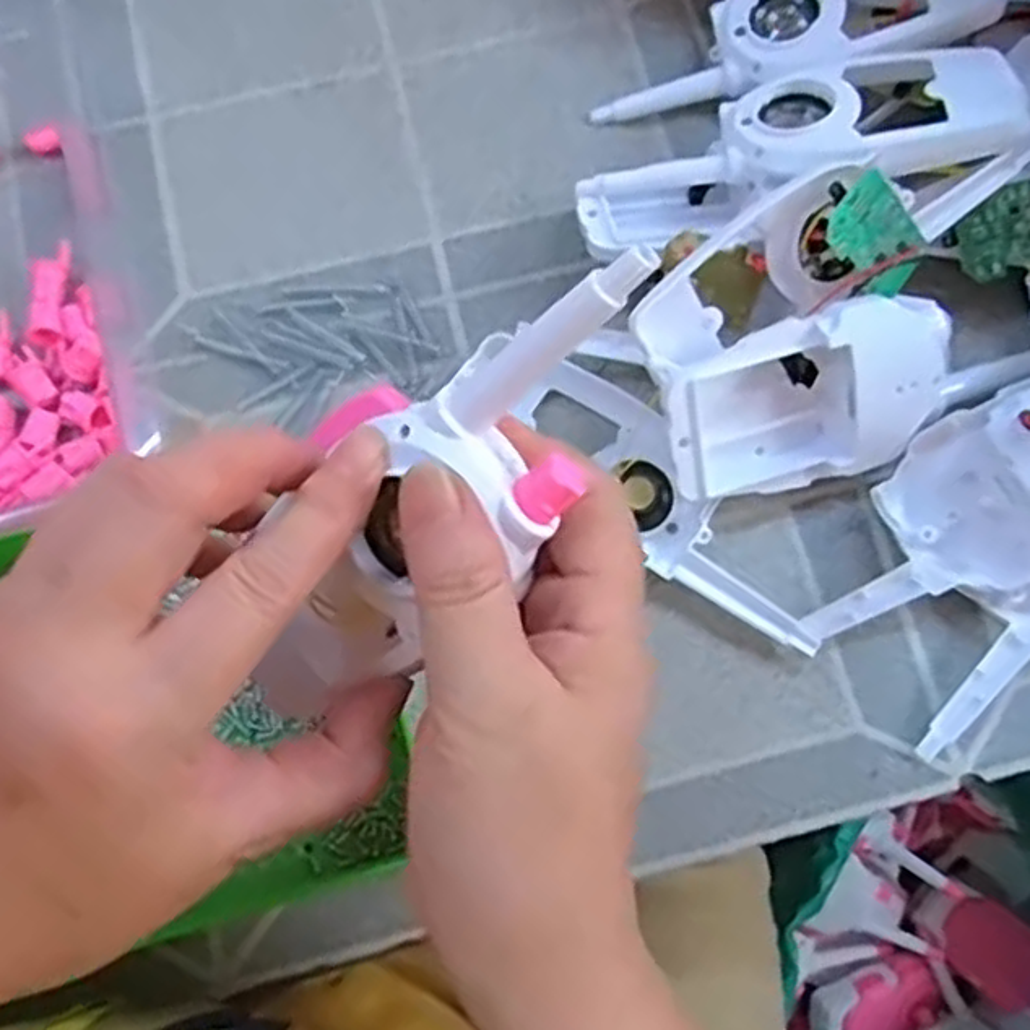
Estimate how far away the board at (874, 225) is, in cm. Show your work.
Edge pixels: (844, 193), (908, 280)
Real size: about 3.9 cm
Size in the image = sqrt((908 - 844)^2 + (280 - 193)^2) = 108 px
Focal length: about 980 px
Depth = focal length * real size / size in the image = 980 * 3.9 / 108 = 35.4 cm
